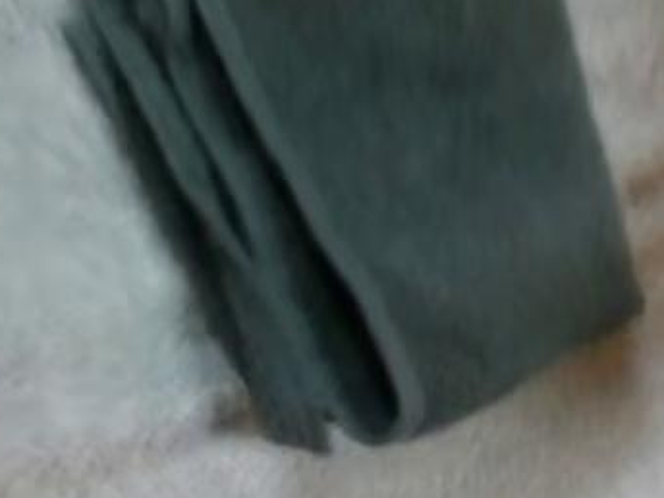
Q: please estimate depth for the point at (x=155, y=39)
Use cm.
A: About 29.1 cm.
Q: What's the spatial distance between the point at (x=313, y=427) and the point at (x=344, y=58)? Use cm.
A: About 9.7 cm.
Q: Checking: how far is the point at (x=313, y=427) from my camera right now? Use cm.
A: About 29.3 cm.
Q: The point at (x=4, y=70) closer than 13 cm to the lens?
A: No.
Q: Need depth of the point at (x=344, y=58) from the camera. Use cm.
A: About 31.2 cm.
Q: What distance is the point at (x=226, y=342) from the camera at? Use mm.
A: About 297 mm.
